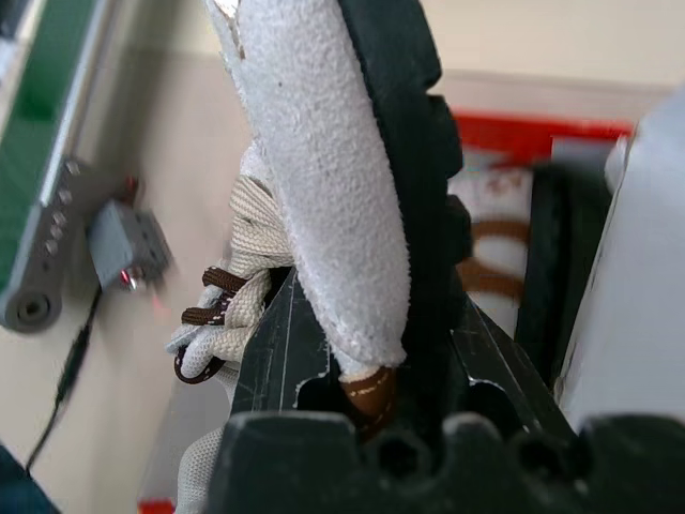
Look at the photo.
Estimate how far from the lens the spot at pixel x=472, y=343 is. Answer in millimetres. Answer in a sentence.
From the lens, the spot at pixel x=472, y=343 is about 70 millimetres away.
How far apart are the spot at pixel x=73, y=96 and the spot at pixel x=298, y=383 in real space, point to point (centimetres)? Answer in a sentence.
In the real scene, the spot at pixel x=73, y=96 and the spot at pixel x=298, y=383 are separated by 34.7 centimetres, point to point.
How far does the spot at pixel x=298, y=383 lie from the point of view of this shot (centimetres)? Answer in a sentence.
The depth of the spot at pixel x=298, y=383 is 6.1 centimetres.
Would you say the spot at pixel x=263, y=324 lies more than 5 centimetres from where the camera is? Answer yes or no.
yes
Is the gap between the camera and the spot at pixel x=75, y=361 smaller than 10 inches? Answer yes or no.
no
